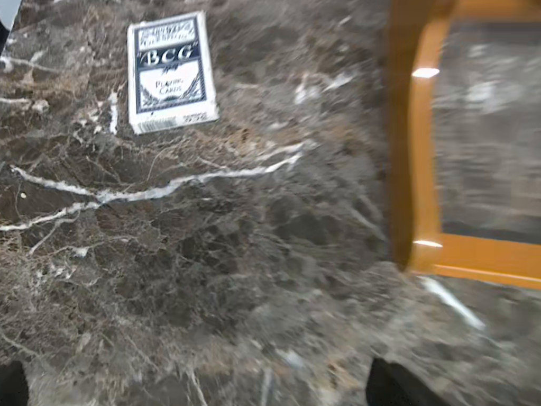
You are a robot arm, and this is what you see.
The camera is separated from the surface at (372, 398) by 11 cm.
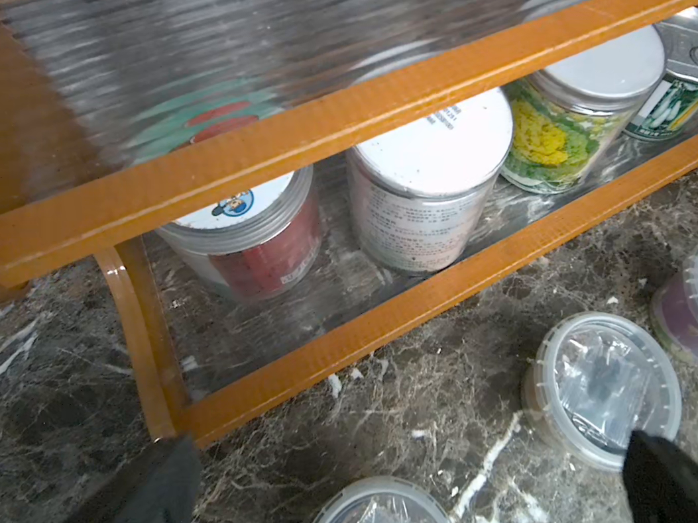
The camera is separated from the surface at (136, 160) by 16 cm.
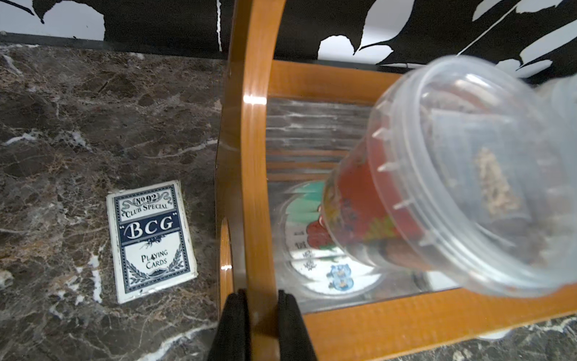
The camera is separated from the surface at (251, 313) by 8 cm.
